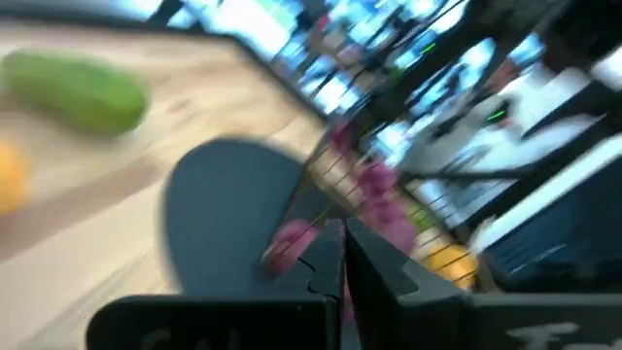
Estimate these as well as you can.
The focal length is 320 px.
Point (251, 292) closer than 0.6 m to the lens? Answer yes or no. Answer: yes
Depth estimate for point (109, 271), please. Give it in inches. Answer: The depth is 8.5 in.
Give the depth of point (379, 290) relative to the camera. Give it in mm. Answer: Somewhere near 67 mm.
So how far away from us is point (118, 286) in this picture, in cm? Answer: Roughly 21.3 cm from the viewpoint.
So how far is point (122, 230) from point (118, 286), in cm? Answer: approx 4.7 cm
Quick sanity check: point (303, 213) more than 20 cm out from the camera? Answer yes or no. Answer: yes
